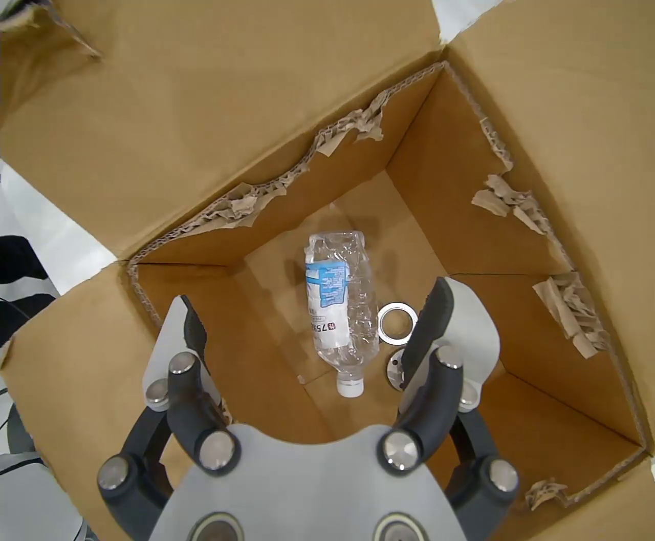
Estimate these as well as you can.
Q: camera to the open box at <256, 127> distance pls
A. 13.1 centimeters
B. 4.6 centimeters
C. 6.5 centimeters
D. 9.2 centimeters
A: A
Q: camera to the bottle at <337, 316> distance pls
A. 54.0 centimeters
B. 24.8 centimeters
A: B
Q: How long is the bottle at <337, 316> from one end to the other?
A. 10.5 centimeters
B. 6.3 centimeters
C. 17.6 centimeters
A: C
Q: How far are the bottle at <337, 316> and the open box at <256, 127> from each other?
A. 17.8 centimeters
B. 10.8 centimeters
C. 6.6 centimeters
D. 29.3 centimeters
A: A
